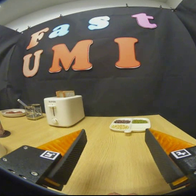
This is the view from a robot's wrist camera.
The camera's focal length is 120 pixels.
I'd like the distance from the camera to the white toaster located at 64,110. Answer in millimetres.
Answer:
approx. 452 mm
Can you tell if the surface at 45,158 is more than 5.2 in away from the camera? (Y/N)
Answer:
N
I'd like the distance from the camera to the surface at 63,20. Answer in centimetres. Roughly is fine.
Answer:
approx. 80 cm
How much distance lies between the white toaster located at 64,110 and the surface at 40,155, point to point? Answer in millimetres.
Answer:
approx. 384 mm
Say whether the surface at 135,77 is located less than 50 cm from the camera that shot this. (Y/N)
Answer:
N
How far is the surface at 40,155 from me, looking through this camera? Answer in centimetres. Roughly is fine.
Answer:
approx. 8 cm
